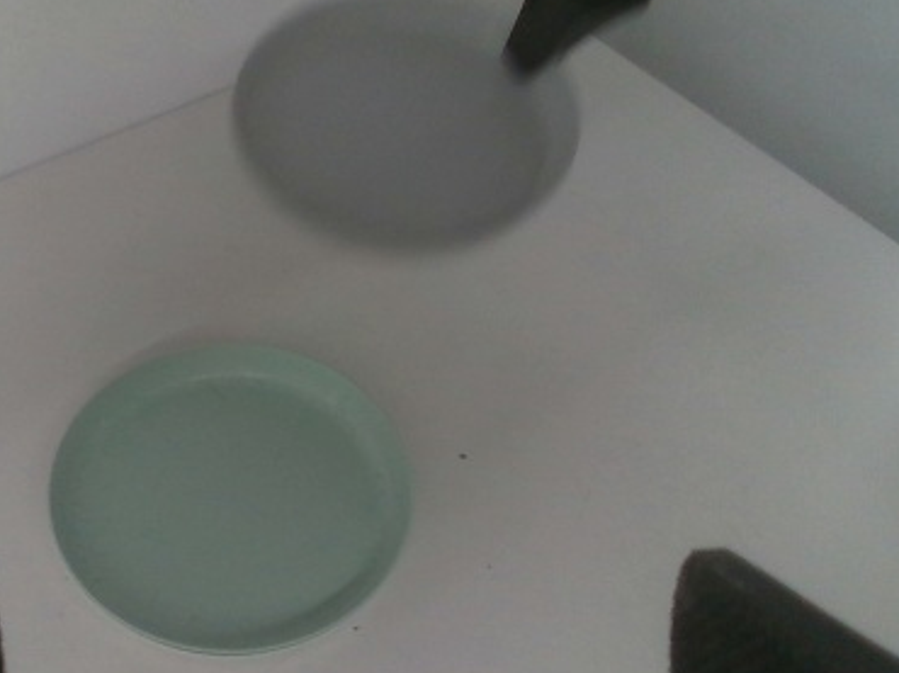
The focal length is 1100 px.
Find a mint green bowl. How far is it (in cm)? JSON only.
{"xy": [232, 491], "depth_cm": 57.9}
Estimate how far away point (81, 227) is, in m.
0.702
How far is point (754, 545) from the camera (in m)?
0.583
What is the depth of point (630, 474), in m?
0.605
